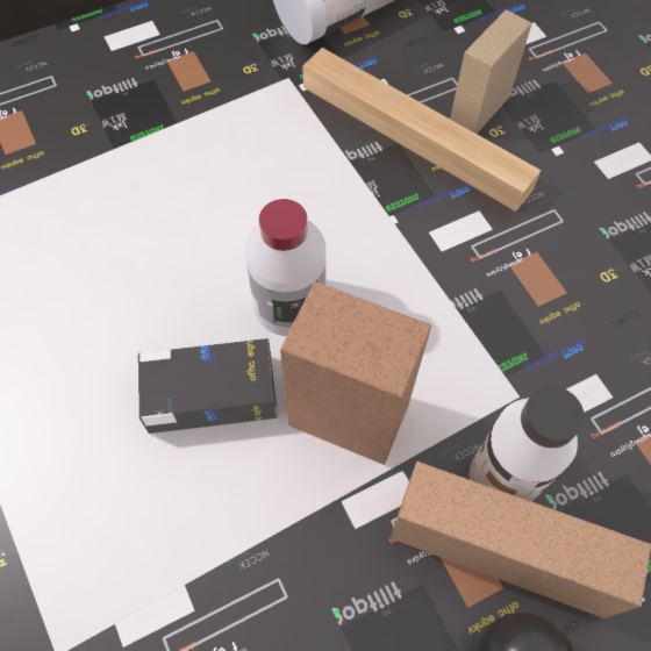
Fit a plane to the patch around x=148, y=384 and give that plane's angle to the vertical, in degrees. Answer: 90
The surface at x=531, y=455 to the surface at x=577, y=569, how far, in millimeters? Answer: 71
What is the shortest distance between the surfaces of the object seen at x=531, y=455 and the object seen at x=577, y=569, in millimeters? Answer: 6
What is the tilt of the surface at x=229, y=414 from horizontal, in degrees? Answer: 90
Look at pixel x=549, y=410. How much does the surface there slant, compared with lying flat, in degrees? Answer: 0
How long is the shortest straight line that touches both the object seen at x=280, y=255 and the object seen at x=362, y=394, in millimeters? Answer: 29
